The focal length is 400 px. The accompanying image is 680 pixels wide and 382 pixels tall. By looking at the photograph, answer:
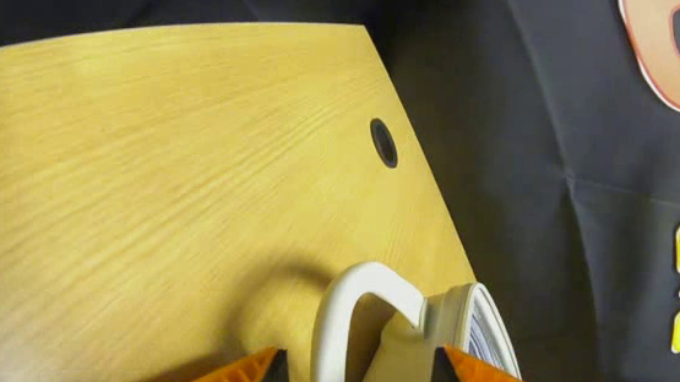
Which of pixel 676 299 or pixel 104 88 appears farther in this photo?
pixel 676 299

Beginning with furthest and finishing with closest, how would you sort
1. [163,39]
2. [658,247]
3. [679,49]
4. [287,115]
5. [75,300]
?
[658,247] → [679,49] → [287,115] → [163,39] → [75,300]

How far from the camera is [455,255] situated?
1.591 ft

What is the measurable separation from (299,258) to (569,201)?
0.415 meters

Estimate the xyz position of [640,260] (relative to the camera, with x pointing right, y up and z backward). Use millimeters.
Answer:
(451, -122, -451)

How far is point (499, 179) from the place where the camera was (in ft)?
1.536

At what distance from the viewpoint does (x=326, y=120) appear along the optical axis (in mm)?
258

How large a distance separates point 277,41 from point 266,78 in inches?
1.63

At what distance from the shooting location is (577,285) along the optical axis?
509mm

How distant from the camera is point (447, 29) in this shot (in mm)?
396

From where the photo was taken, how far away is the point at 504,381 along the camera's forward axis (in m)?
0.096

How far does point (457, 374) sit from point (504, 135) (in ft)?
1.301

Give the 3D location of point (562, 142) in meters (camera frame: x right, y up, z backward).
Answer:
(0.271, 0.067, -0.415)

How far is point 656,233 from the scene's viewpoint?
42.3 centimetres

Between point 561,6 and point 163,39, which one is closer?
point 163,39

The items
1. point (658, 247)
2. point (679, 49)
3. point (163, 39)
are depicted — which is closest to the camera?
point (163, 39)

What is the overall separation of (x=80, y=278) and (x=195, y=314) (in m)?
0.045

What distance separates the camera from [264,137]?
0.617 ft

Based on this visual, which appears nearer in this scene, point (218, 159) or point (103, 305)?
point (103, 305)

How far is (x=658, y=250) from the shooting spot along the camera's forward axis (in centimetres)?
43.2

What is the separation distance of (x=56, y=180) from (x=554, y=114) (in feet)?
1.534

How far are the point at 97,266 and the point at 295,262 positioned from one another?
102 millimetres

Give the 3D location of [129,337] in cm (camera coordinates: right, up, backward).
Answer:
(-6.4, -4.9, -9.7)
